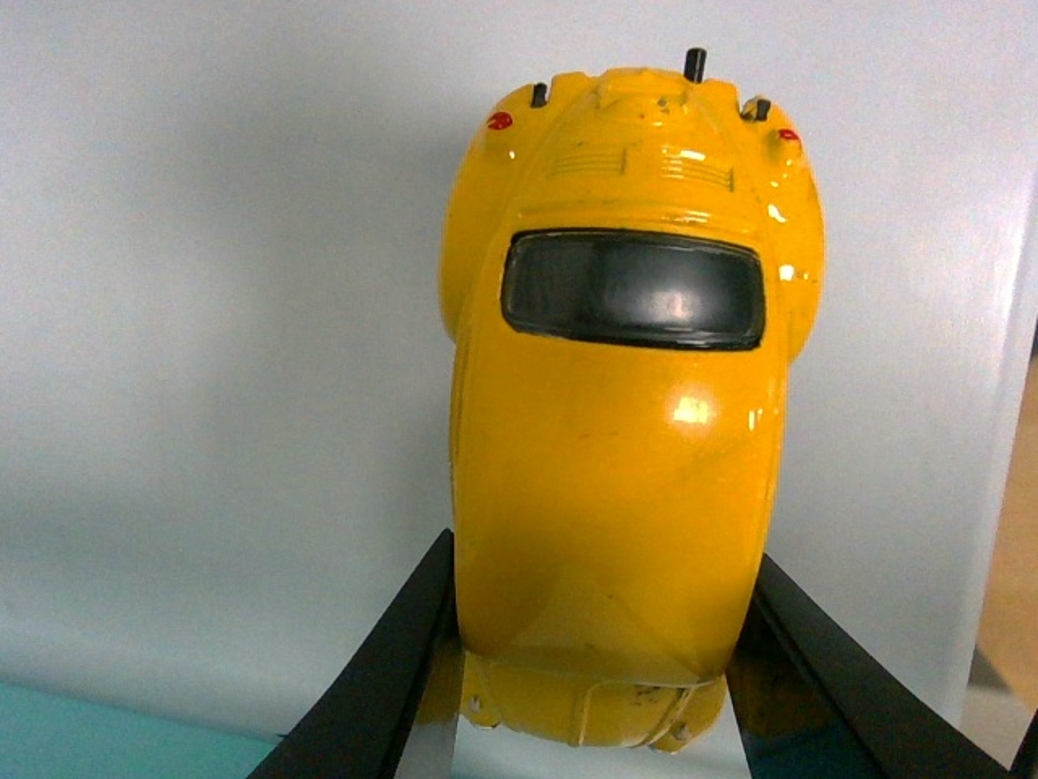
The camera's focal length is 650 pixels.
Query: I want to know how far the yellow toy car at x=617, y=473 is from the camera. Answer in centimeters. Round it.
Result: 7 cm
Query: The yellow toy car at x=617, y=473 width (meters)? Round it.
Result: 0.04 m
